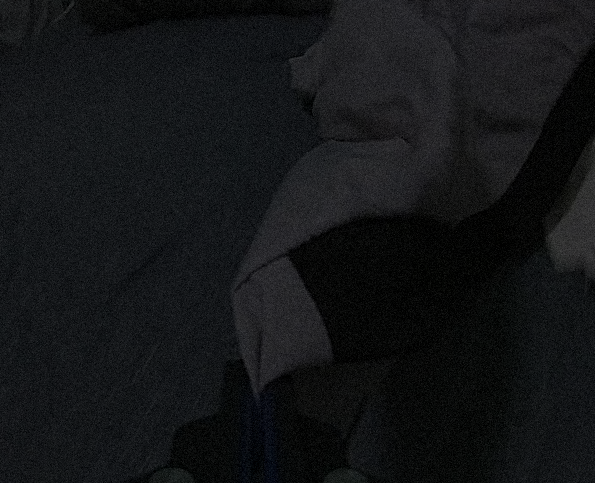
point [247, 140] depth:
55.6 cm.
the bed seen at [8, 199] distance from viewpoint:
55.7 cm.
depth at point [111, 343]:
36.5 cm.
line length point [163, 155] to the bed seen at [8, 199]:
19.4 cm.
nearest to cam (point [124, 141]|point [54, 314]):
Point [54, 314].
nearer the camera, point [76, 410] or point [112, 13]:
Point [76, 410].
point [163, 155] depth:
56.4 cm.
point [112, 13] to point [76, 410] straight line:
84.9 cm.
